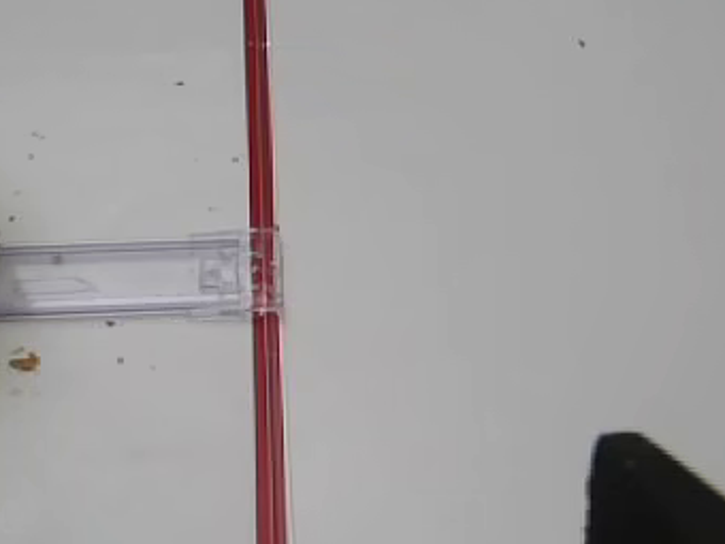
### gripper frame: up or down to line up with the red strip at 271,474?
down

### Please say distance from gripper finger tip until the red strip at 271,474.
25 centimeters

